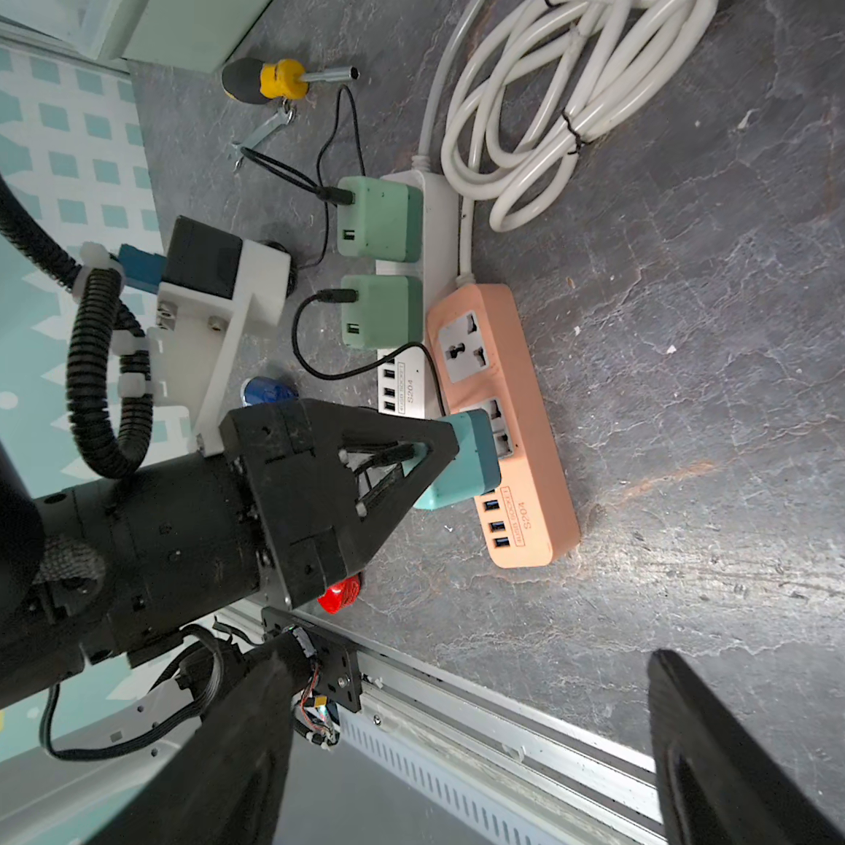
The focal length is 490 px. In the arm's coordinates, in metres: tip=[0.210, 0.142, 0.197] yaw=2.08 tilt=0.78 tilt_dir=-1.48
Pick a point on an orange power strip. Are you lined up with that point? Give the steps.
Orange power strip: at (477, 341)
Where the gripper would land if it went straight down: (734, 485)
Error right in the picture ≈ -0.136 m
Error up in the picture ≈ 0.061 m
Picture right, in the arm's axes = (cos(yaw), sin(yaw)) = (cos(2.08), sin(2.08)) = (-0.487, 0.873)
Picture up, in the arm's axes = (-sin(yaw), cos(yaw)) = (-0.873, -0.487)
Move = error right × picture right + error up × picture up = -0.136 × (-0.487, 0.873) + 0.061 × (-0.873, -0.487) = (0.013, -0.148) m
New position = tip + move = (0.210, 0.142) + (0.013, -0.148) = (0.223, -0.006) m
Length of the move = √(0.013² + (-0.148)²) = 0.149 m
Lined up (within 0.02 m)? 0.149 ≥ 0.02, so no
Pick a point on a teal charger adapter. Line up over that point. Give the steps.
Teal charger adapter: at (380, 223)
Where the gripper would land if it went straight down: (734, 485)
Error right in the picture ≈ -0.177 m
Error up in the picture ≈ 0.123 m
Picture right, in the arm's axes = (cos(yaw), sin(yaw)) = (cos(2.08), sin(2.08)) = (-0.487, 0.873)
Picture up, in the arm's axes = (-sin(yaw), cos(yaw)) = (-0.873, -0.487)
Move = error right × picture right + error up × picture up = -0.177 × (-0.487, 0.873) + 0.123 × (-0.873, -0.487) = (-0.021, -0.214) m
New position = tip + move = (0.210, 0.142) + (-0.021, -0.214) = (0.189, -0.072) m
Length of the move = √((-0.021)² + (-0.214)²) = 0.215 m
Already lined up (within 0.02 m)? 0.215 ≥ 0.02, so no
